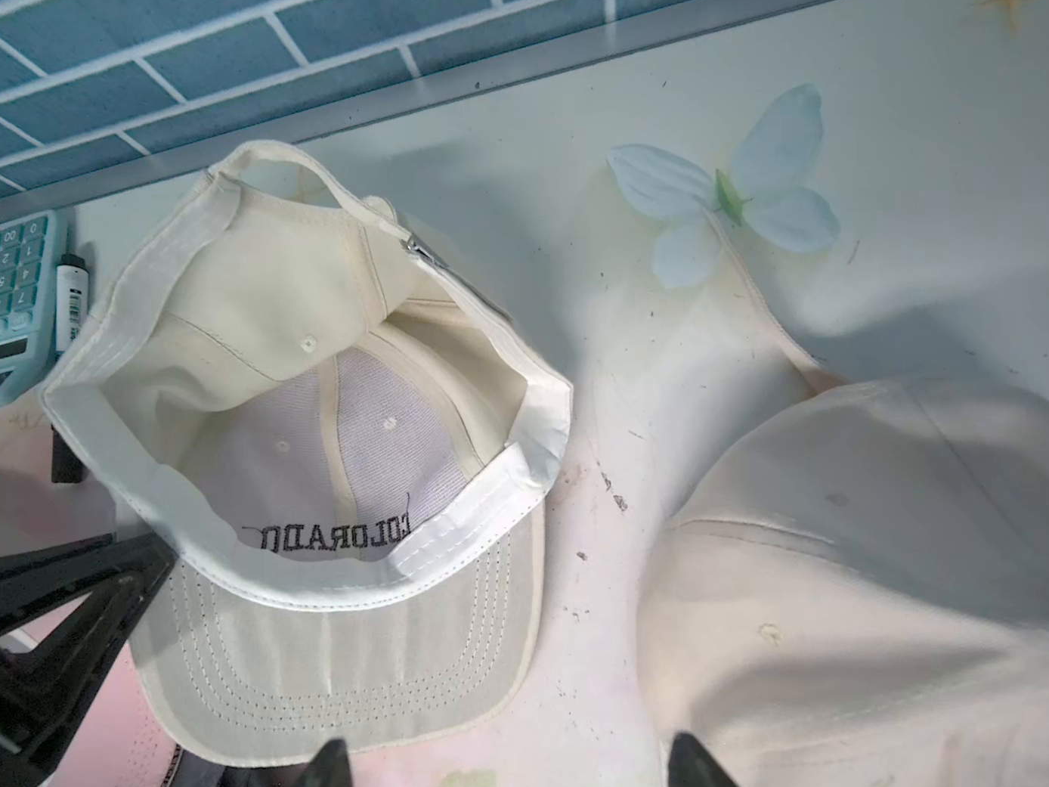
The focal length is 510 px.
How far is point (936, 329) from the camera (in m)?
0.24
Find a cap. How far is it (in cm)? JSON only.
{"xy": [320, 414], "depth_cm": 30.8}
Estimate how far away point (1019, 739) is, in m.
0.15
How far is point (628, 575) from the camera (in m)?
0.26
